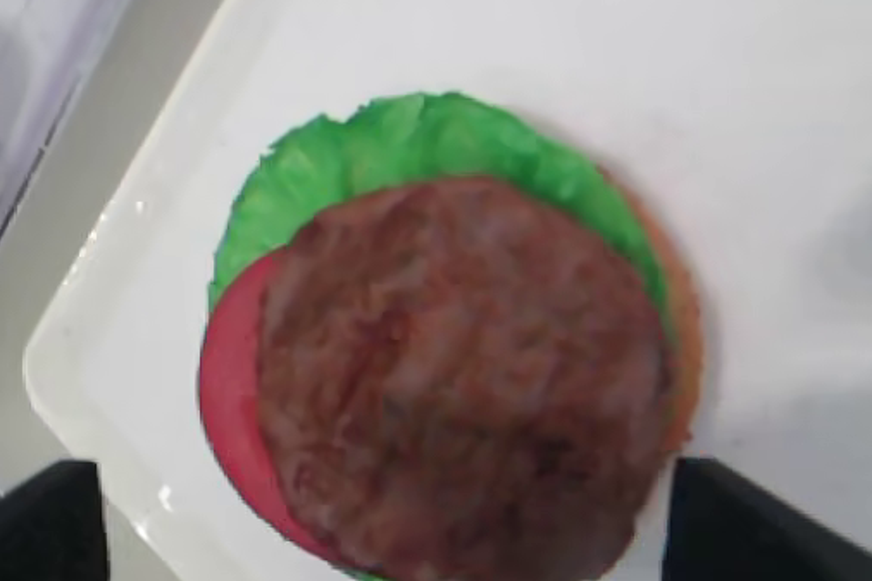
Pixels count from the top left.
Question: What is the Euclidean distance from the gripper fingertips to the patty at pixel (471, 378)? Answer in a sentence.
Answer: I'd put it at 3.4 cm.

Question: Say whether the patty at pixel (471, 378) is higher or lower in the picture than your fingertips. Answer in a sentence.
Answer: In the picture, the patty at pixel (471, 378) appears higher than the fingertips.

